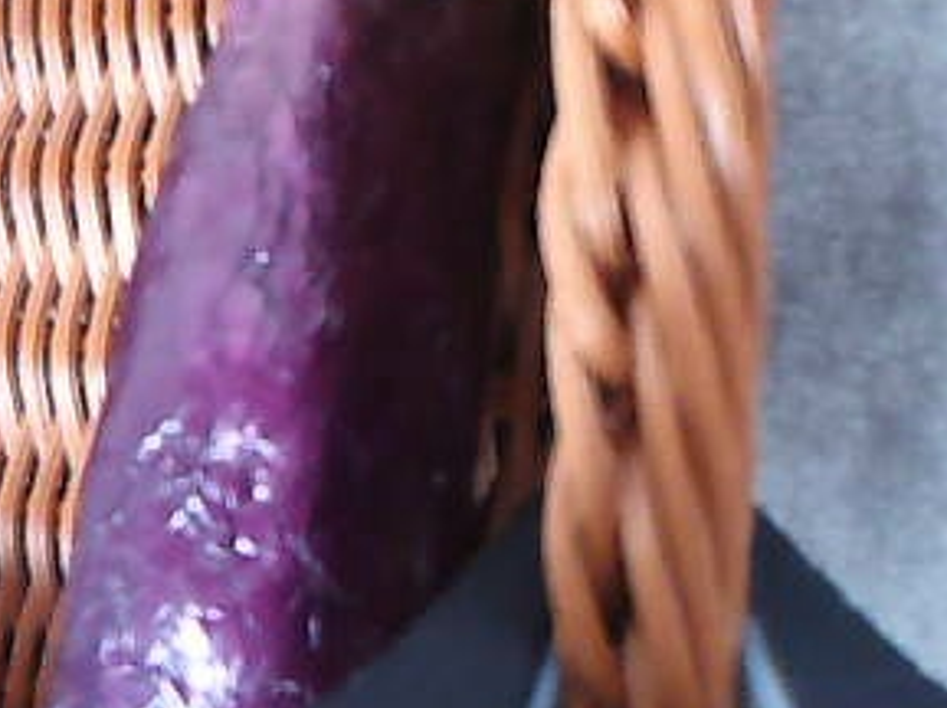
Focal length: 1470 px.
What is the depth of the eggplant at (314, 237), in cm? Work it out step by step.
Physical size ≈ 3.2 cm
Opposite edges: (153, 209), (491, 269)
Apparent size = √((491 - 153)² + (269 - 209)²) = 343 px
Distance = focal length × physical size / apparent size = 1470 × 3.2 / 343 = 13.7 cm
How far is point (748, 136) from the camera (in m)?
0.094
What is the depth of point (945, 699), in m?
0.090
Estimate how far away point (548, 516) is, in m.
0.096
